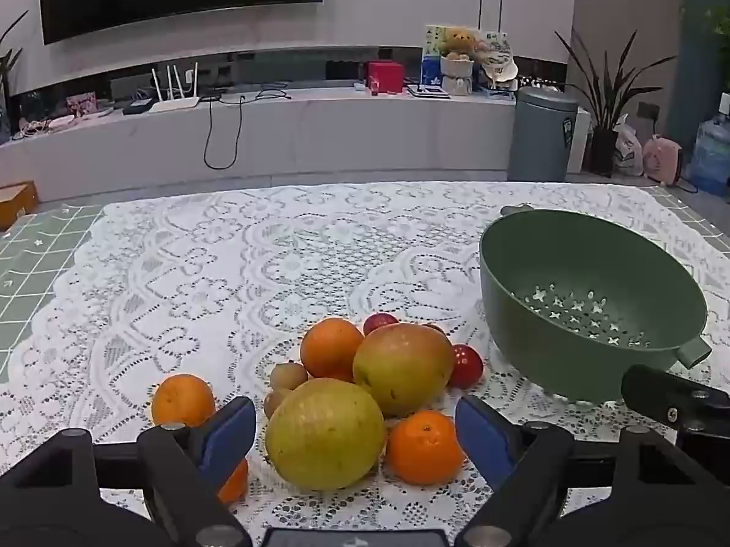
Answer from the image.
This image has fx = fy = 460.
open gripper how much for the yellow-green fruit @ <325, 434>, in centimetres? Approximately 6.7 centimetres
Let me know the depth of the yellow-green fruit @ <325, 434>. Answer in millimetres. Approximately 237 millimetres
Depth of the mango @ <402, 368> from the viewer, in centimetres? Approximately 28.2 centimetres
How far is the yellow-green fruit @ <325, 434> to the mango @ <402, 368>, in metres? Approximately 0.070 metres
